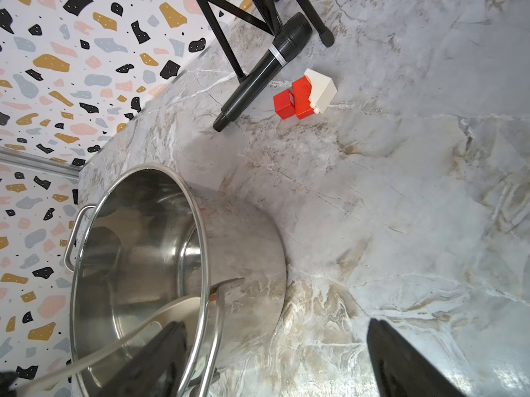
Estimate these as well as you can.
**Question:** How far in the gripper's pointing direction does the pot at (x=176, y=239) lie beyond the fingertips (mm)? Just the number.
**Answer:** 275

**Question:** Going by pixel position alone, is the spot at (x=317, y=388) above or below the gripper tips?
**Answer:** below

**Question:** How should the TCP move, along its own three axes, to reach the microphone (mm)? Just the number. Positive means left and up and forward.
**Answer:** [-21, 147, 374]

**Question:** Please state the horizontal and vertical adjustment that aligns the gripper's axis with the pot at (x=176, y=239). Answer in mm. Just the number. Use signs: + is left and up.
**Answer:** [187, -151]

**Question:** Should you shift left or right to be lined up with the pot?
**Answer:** left

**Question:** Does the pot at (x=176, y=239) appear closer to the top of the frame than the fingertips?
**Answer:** yes

